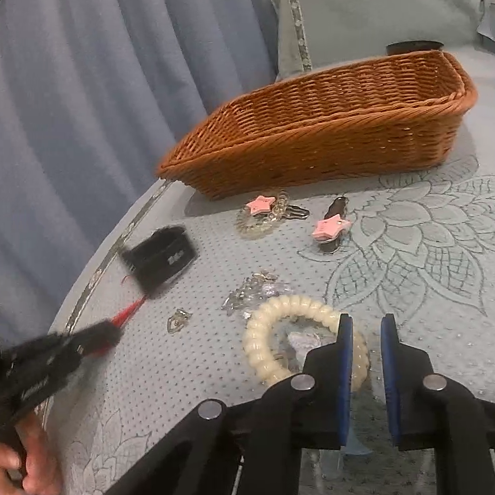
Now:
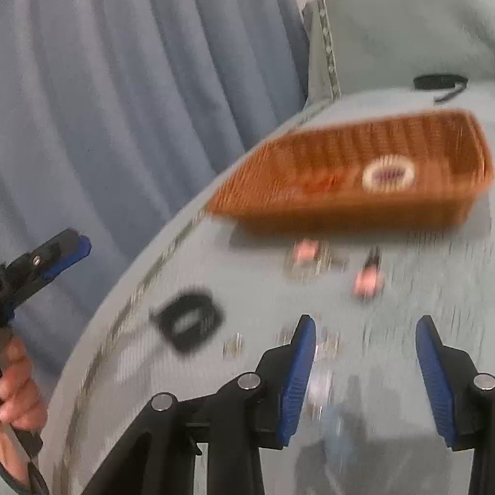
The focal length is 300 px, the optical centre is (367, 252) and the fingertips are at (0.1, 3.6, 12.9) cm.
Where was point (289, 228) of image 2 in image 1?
[245, 185]
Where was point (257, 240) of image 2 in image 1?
[212, 204]
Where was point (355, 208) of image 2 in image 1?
[311, 140]
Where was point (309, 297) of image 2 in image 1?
[264, 251]
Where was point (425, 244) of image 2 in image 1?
[400, 188]
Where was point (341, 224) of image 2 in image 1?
[301, 173]
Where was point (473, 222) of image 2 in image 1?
[456, 162]
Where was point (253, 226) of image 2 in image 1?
[208, 189]
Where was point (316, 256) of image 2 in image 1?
[273, 208]
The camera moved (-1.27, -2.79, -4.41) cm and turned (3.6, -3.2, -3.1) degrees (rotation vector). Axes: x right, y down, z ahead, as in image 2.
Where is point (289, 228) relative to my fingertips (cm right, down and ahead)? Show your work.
Same point in image 1: (245, 185)
Lens distortion: too large to triangulate
Depth by eye ≈ 29.9 cm
Right of the camera ≈ -8.0 cm
Down from the camera ≈ -2.5 cm
From the fingertips = (right, down, depth) - fingertips = (-8.0, -2.5, 29.9) - (0.1, 3.6, 12.9) = (-8.1, -6.1, 17.0) cm
Is that point where the fingertips would close? no
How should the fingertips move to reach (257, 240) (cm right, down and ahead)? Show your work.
Same point in image 1: (212, 204)
Lens distortion: too large to triangulate
Depth by eye ≈ 33.0 cm
Right of the camera ≈ -12.7 cm
Down from the camera ≈ -1.5 cm
From the fingertips = (right, down, depth) - fingertips = (-12.7, -1.5, 33.0) - (0.1, 3.6, 12.9) = (-12.8, -5.1, 20.1) cm
Is that point where the fingertips would close? no
